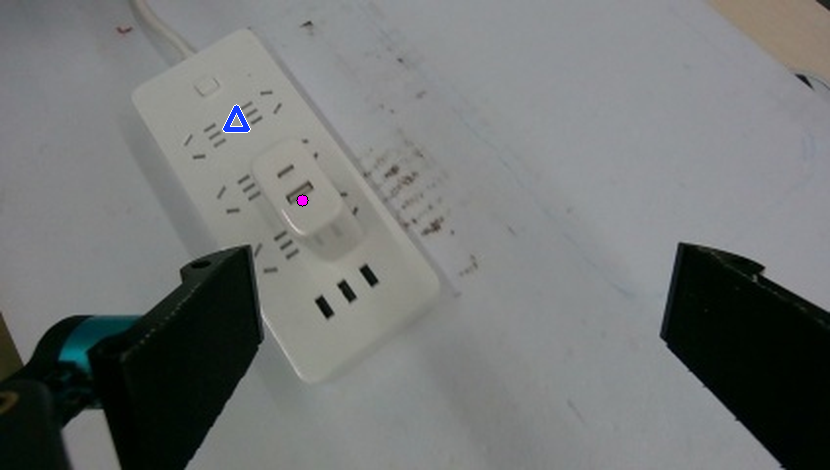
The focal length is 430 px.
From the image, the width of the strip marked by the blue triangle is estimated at 3.4 inches.
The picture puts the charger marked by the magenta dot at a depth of 9.1 inches.
